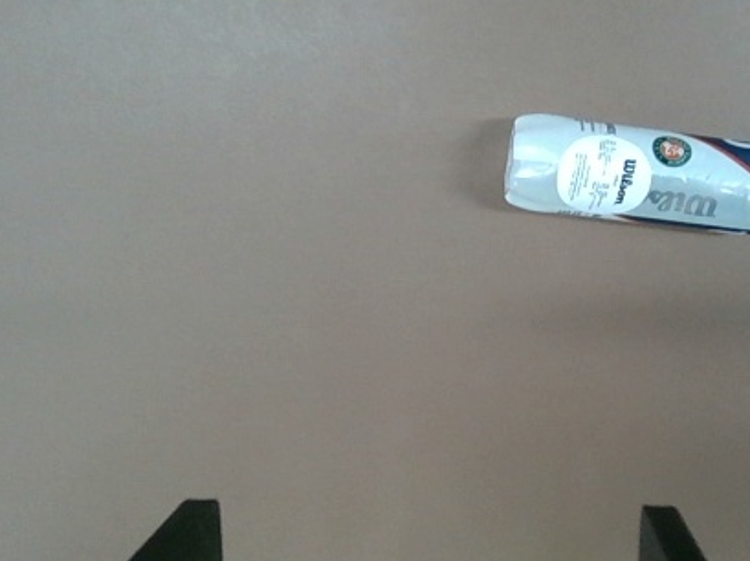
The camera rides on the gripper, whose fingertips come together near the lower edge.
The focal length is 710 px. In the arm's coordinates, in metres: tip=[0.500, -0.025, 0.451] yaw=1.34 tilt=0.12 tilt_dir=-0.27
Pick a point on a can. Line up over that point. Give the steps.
Can: at (571, 167)
Where the gripper would land: (467, 241)
Error right in the image ≈ 0.079 m
Error up in the image ≈ 0.066 m
Image right, in the arm's axes = (cos(yaw), sin(yaw)) = (cos(1.34), sin(1.34)) = (0.229, 0.973)
Image up, in the arm's axes = (-sin(yaw), cos(yaw)) = (-0.973, 0.229)
Move = error right × image right + error up × image up = 0.079 × (0.229, 0.973) + 0.066 × (-0.973, 0.229) = (-0.046, 0.092) m
Target = tip + move = (0.500, -0.025) + (-0.046, 0.092) = (0.454, 0.067) m
Distance to move = √((-0.046)² + 0.092²) = 0.103 m
Already lined up (within 0.02 m)? 0.103 ≥ 0.02, so no
